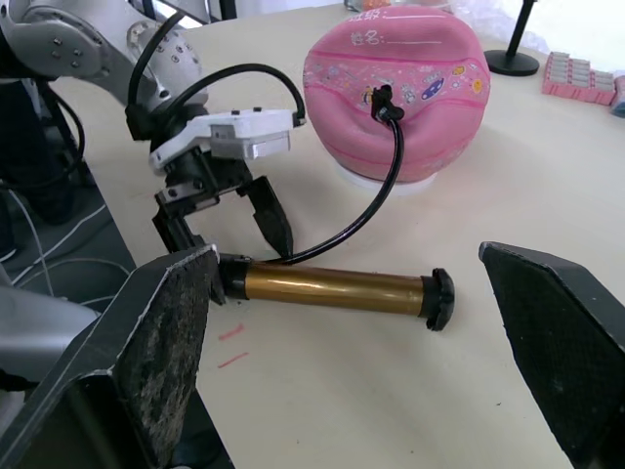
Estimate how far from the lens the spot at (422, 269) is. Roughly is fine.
Roughly 0.32 m
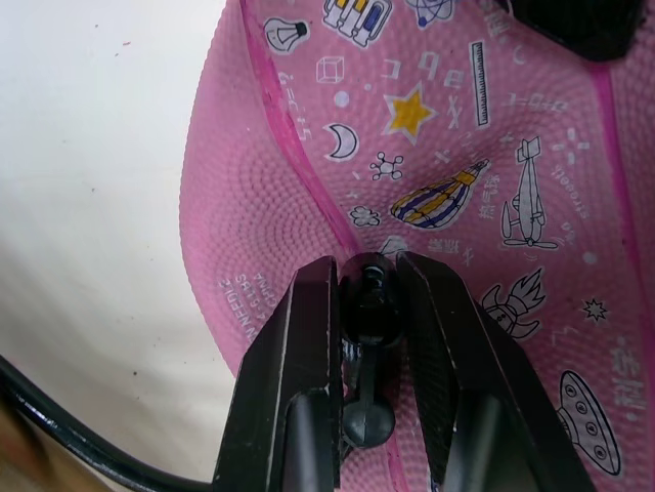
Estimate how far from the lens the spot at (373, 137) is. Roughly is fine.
Roughly 0.09 m
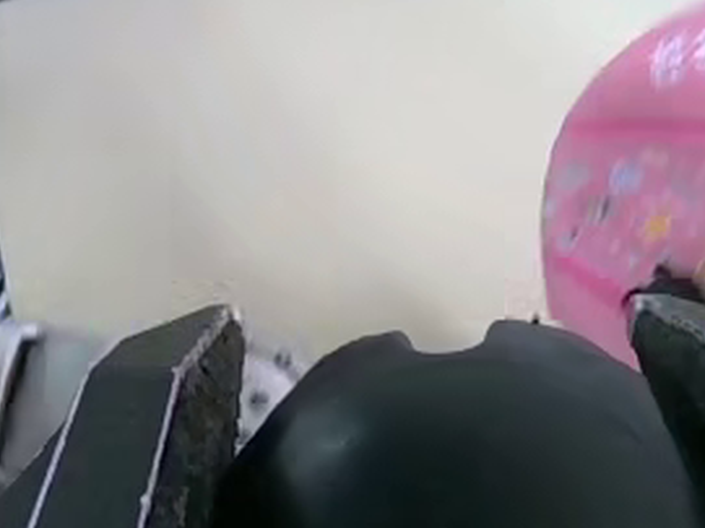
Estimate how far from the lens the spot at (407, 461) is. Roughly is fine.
Roughly 0.07 m
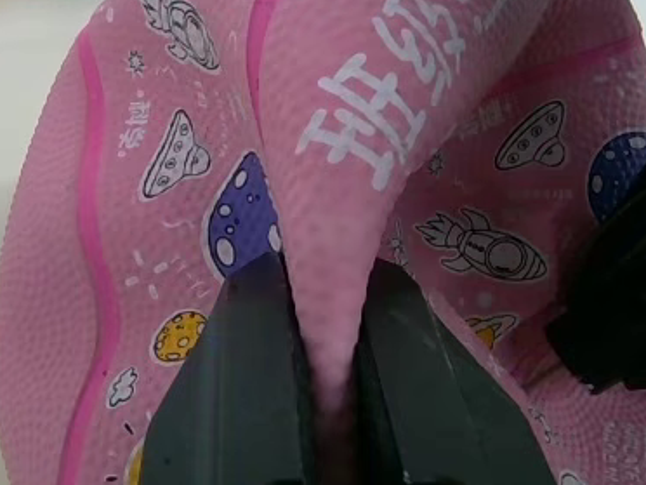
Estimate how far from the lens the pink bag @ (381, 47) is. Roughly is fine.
Roughly 0.08 m
